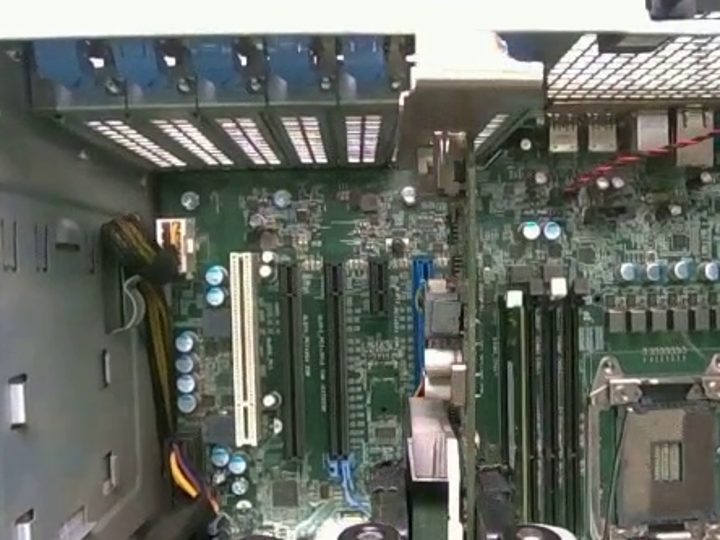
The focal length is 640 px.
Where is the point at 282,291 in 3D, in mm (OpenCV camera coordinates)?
(-34, 10, 288)

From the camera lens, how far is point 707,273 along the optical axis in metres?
0.289

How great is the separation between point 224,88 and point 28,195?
6.4 centimetres

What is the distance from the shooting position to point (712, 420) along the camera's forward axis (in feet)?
0.960

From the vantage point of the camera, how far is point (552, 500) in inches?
11.41

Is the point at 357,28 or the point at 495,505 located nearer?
the point at 495,505

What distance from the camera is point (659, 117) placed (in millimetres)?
269

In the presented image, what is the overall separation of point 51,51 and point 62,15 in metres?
0.030

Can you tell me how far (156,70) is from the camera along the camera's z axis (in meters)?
0.178

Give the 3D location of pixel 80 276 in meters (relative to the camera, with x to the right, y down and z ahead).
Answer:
(-0.095, 0.002, 0.223)

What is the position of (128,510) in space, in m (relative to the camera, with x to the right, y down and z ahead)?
(-0.091, 0.095, 0.254)

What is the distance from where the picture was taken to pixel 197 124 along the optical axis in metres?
0.210

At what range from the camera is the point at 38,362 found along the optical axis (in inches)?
7.52

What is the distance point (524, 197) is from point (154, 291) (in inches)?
6.71

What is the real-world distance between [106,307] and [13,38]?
0.381 ft

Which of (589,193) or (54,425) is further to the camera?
(589,193)

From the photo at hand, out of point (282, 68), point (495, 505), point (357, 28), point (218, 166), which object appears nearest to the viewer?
point (495, 505)

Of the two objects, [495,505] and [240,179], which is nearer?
[495,505]

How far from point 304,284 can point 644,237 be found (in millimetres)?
163

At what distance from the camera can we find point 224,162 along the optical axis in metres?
0.279

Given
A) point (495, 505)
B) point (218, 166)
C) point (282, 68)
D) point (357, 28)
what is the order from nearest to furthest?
1. point (495, 505)
2. point (357, 28)
3. point (282, 68)
4. point (218, 166)

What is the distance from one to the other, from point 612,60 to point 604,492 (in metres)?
0.197

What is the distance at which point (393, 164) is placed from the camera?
0.290 metres
